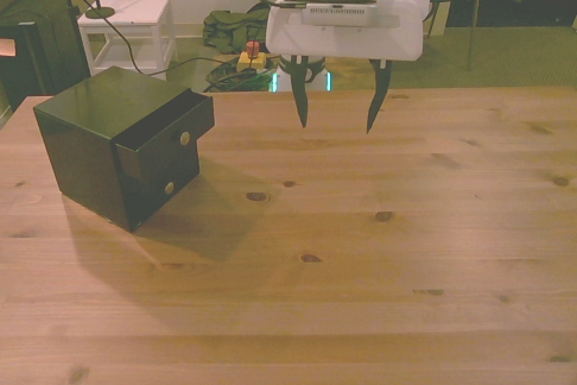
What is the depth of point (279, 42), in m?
0.62
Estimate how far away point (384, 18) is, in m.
0.57
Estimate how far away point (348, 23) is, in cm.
58.7
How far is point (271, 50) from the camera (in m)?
0.63
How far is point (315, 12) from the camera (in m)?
0.60
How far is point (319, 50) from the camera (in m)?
0.60
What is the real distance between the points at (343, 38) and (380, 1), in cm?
6.1
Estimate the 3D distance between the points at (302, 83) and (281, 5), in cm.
10.7
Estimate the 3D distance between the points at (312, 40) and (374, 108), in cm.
11.9
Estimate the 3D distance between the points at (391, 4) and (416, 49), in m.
0.06
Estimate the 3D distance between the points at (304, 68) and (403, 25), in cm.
13.3
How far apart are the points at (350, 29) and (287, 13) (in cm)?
8.4
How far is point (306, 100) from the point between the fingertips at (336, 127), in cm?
5.6
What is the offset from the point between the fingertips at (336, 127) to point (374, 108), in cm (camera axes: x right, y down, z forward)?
4.2, -2.5, -3.3
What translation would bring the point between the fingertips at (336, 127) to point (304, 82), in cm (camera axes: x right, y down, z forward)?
-4.6, -6.1, -1.0
